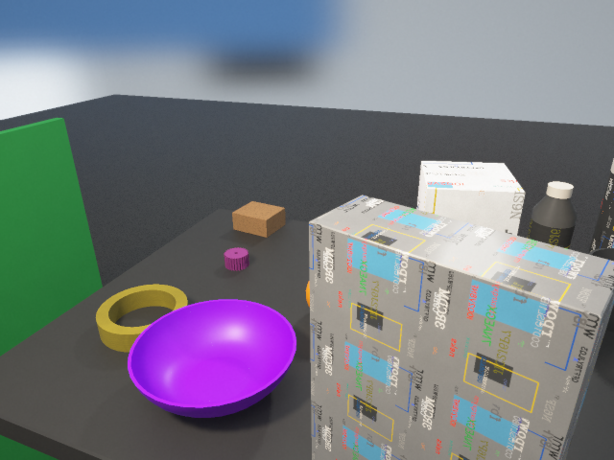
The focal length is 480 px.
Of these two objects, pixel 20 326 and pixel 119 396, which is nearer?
pixel 119 396

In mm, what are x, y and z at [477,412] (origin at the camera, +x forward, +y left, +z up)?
(258, -92, -99)

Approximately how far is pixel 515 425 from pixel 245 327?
33.3cm

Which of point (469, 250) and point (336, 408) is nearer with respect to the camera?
point (469, 250)

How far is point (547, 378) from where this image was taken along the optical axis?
0.225m

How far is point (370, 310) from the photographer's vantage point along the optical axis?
284 mm

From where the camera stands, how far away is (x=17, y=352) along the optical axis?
52.6 cm

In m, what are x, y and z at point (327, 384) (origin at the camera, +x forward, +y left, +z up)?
(0.335, -0.014, -0.109)

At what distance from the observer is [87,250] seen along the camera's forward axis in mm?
1079

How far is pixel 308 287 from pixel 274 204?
2.178 meters

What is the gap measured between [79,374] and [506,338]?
1.423 feet

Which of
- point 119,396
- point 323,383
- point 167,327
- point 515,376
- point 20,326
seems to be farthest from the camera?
point 20,326

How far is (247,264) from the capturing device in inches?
27.16

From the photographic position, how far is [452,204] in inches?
13.73

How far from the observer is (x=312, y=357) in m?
0.336

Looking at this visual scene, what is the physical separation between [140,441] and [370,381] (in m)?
0.233

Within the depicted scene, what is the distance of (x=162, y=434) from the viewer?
0.422 meters
